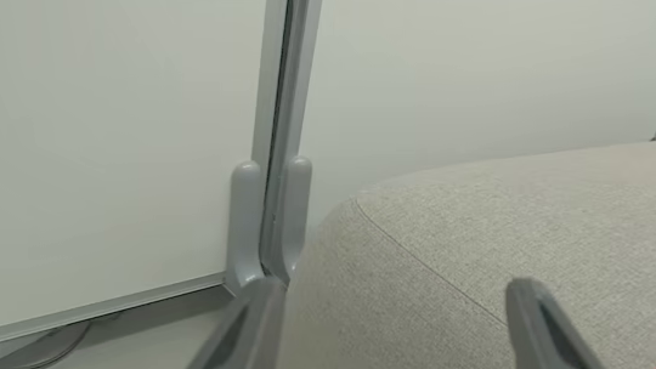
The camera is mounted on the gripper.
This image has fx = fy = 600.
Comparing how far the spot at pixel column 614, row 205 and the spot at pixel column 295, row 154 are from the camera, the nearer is the spot at pixel column 614, row 205.
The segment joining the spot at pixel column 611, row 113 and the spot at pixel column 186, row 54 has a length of 925 millimetres.
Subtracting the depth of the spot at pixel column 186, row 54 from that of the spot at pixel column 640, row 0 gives 414 millimetres.
